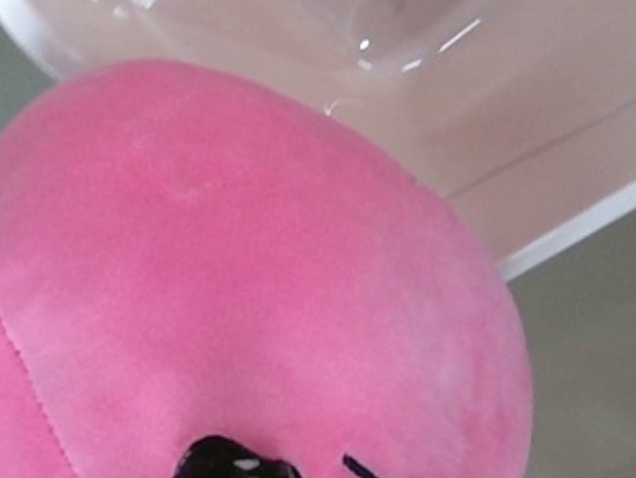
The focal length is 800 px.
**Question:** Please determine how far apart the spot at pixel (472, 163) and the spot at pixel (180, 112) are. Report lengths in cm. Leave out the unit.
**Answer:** 18.1

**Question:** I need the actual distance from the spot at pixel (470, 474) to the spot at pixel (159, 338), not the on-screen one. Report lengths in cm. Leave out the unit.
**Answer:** 9.8

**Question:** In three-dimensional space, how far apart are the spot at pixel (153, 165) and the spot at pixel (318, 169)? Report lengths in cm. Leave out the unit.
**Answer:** 4.1

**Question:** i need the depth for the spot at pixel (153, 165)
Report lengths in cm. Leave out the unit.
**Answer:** 18.2

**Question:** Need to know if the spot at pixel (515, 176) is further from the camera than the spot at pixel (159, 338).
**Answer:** Yes.

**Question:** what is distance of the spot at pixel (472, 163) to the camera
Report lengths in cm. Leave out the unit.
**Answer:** 34.6

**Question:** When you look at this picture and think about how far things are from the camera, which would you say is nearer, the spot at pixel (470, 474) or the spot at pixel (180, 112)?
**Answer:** spot at pixel (180, 112)

